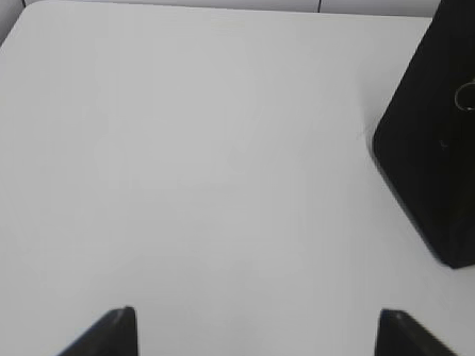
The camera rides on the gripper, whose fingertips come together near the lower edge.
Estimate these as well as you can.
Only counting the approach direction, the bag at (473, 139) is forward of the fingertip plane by 252 mm.
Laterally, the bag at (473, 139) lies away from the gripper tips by 150 mm right.
